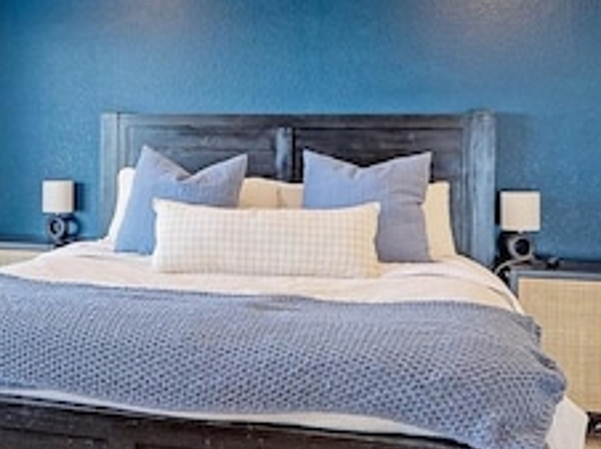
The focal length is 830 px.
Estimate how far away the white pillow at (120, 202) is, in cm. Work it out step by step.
Opposite edges: (128, 166), (109, 246)
Real span ~ 39.7 cm
Span in pixels = sqrt((128 - 109)**2 + (246 - 166)**2) = 82 px
Depth = focal length * real span / span in pixels = 830 * 39.7 / 82 = 401.8 cm
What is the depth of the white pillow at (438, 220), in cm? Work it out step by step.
Opposite edges: (435, 181), (443, 260)
Real span ~ 35.3 cm
Span in pixels = sqrt((443 - 435)**2 + (260 - 181)**2) = 79 px
Depth = focal length * real span / span in pixels = 830 * 35.3 / 79 = 370.9 cm
